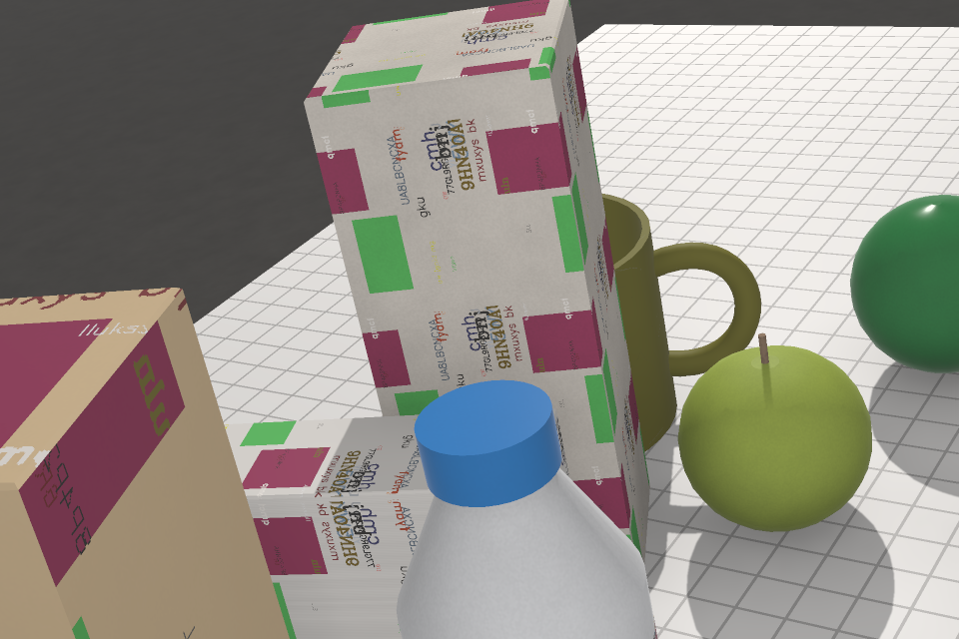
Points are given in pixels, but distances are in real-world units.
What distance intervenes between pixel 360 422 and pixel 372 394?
0.192 m

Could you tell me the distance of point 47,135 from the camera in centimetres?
357.2

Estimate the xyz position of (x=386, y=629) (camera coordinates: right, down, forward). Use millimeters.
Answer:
(-27, 91, 465)

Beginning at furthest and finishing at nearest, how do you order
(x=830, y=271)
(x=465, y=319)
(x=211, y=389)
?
(x=830, y=271) > (x=465, y=319) > (x=211, y=389)

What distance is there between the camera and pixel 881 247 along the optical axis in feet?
1.896

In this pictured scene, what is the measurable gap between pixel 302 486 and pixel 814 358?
17.8 centimetres

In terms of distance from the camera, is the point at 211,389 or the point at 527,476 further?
the point at 527,476

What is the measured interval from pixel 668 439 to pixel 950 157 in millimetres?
266

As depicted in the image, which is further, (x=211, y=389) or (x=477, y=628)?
(x=477, y=628)

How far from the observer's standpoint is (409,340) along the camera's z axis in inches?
18.82

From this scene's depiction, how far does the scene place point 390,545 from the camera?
450 millimetres

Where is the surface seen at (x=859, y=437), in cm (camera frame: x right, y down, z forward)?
(12.2, 3.8, 50.9)

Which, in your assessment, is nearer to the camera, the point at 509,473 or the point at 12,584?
the point at 12,584

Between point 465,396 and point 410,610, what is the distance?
0.161 ft

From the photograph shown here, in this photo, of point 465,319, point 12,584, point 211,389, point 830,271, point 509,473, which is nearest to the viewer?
point 12,584

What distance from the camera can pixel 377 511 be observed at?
44.5 centimetres

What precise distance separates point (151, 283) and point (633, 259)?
2.248 m

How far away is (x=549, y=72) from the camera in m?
0.432

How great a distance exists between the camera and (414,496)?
439 mm

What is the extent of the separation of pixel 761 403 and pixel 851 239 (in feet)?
0.762

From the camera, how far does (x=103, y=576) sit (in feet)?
0.812

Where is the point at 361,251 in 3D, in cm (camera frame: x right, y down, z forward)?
(-3.5, -2.0, 46.5)

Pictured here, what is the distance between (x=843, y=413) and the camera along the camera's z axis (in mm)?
506
